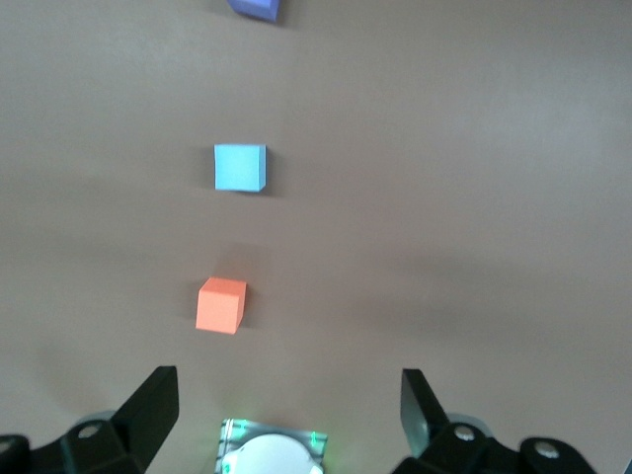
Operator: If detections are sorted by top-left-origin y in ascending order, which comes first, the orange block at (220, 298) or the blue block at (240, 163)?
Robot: The blue block
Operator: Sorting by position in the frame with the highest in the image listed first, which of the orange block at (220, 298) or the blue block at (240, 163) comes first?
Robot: The blue block
